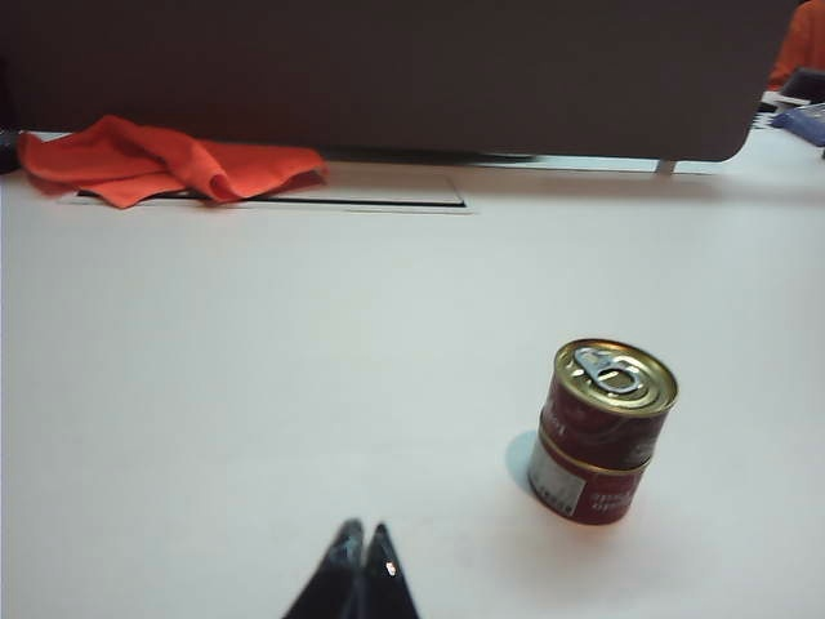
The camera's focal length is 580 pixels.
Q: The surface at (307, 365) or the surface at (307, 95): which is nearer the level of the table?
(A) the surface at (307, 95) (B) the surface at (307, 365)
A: B
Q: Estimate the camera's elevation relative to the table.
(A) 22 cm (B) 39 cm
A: A
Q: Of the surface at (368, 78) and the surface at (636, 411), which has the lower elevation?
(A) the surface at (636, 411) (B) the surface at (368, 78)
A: A
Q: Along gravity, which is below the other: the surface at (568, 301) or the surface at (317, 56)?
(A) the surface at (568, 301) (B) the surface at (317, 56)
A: A
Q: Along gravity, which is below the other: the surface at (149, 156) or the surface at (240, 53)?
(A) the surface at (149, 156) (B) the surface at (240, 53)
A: A
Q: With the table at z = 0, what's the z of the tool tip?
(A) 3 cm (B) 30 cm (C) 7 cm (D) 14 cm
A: D
